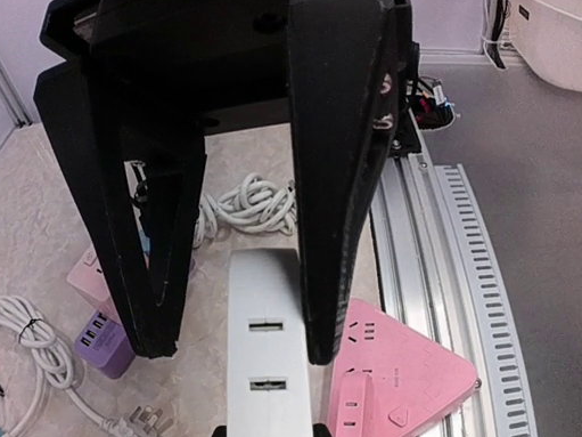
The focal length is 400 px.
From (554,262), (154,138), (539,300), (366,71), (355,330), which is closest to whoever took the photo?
(366,71)

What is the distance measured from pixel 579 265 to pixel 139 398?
1.572 feet

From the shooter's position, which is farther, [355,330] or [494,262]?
[494,262]

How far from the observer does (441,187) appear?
463mm

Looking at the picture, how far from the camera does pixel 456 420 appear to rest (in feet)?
0.950

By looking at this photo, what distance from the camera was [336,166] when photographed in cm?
7.4

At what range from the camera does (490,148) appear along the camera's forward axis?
0.501 metres

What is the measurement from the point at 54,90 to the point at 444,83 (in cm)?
64.9

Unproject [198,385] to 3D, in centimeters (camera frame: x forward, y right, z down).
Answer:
(33.7, -8.3, 15.1)

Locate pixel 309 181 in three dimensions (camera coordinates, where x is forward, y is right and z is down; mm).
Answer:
(76, 3, -7)

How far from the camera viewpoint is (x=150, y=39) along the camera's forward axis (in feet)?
0.281

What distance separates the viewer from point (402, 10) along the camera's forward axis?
0.088 meters

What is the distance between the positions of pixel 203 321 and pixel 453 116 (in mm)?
449

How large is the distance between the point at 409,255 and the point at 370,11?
14.35 inches

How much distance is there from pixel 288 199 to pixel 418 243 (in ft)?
0.483

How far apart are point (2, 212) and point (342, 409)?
2.005 feet

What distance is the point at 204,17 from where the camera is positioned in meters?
0.081

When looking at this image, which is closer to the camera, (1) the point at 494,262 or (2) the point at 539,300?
(2) the point at 539,300

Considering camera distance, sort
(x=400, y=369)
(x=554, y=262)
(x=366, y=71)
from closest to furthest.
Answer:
1. (x=366, y=71)
2. (x=400, y=369)
3. (x=554, y=262)

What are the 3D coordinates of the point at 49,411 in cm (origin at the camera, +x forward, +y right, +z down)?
(32.4, -24.4, 19.4)

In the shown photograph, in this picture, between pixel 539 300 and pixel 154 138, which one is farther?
pixel 539 300

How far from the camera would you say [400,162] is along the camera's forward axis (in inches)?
19.72

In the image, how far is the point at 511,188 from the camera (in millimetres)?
450
